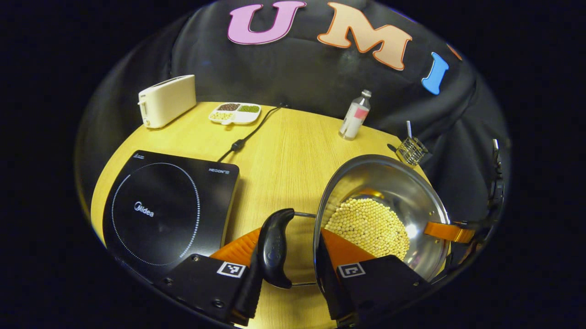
[request] Need depth of the pot at column 382, row 214 from the camera.
[reply] About 199 millimeters.
[request] What's the distance from my viewpoint to the divided dish at column 235, row 113?
[reply] About 412 millimeters.
[request] What depth does the camera see the surface at column 381, row 249 at?
[reply] About 156 millimeters.
[request] From this vantage point, how far off is the surface at column 385, row 192?
[reply] About 213 millimeters.
